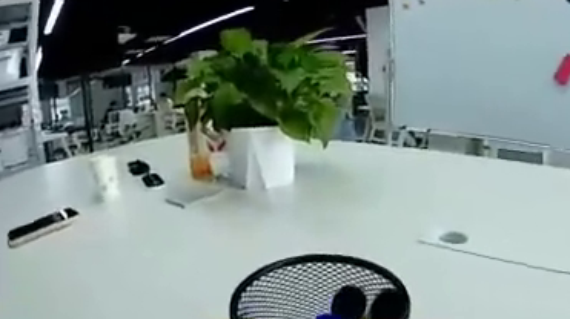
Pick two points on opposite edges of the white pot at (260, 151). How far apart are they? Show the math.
True span ≈ 14.2 cm
Edge pixels: (228, 158), (294, 158)
Span in the image = 294 - 228 = 66 px
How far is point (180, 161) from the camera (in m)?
1.009
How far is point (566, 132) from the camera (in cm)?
84.3
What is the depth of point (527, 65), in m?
0.887
